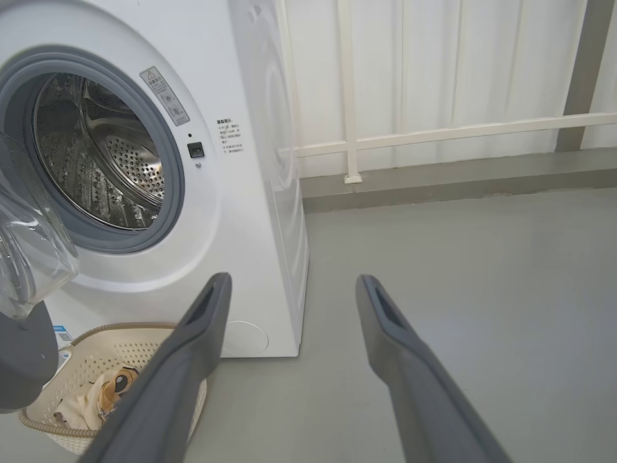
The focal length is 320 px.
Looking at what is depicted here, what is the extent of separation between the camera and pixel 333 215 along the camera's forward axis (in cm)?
127.6

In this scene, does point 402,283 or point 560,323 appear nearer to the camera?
point 560,323

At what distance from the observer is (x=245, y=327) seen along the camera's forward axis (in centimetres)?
61.2

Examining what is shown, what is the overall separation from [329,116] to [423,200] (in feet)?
1.62

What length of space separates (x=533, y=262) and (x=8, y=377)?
3.434ft

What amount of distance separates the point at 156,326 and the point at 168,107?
0.43 m

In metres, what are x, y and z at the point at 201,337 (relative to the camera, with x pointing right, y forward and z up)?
(-0.027, 0.080, -0.027)

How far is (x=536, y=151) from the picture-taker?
132.6cm

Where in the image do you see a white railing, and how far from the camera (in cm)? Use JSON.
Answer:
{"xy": [450, 128], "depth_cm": 124.7}

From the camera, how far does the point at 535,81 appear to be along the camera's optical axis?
1150 millimetres

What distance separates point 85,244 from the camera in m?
0.55

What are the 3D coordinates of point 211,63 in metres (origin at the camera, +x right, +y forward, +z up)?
(-0.121, 0.391, 0.212)

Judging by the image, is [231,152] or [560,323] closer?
[231,152]

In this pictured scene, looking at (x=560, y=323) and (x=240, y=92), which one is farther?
(x=560, y=323)

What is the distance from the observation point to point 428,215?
1.18m

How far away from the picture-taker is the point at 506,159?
134.8 centimetres

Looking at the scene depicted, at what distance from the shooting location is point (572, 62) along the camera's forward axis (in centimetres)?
110.2

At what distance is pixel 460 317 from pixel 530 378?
0.17 meters
